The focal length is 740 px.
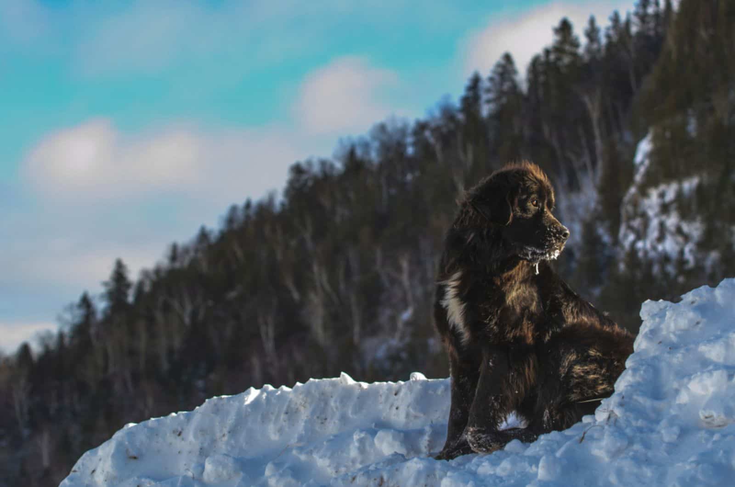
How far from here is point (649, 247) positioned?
5256cm

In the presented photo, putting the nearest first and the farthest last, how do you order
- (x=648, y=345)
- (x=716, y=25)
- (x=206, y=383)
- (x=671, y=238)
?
(x=648, y=345)
(x=671, y=238)
(x=716, y=25)
(x=206, y=383)

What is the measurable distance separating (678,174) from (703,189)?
2.75 m

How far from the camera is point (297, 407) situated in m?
7.60

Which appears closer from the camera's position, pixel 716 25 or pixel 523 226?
pixel 523 226

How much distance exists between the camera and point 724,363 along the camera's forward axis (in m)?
4.91

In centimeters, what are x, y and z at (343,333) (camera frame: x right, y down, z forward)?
(-233, 883, 7250)

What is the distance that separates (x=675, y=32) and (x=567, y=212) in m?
19.6

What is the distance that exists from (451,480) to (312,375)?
6054 cm

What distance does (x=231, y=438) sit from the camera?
735 centimetres

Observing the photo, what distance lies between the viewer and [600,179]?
61406 mm

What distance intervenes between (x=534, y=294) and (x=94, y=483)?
14.9 ft

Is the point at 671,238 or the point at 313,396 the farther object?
the point at 671,238

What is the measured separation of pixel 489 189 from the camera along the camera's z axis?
6.47m

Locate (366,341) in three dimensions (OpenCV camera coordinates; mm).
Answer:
(-111, 9464, 71125)

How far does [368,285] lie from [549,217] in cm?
6882

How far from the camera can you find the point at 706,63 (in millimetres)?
58469

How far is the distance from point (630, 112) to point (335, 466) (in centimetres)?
7162

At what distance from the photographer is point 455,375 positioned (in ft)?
21.0

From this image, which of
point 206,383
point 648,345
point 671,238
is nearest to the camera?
point 648,345

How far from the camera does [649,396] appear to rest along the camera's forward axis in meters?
5.00

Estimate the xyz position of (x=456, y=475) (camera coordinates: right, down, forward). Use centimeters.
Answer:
(59, 153, 486)

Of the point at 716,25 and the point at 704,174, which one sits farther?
the point at 716,25
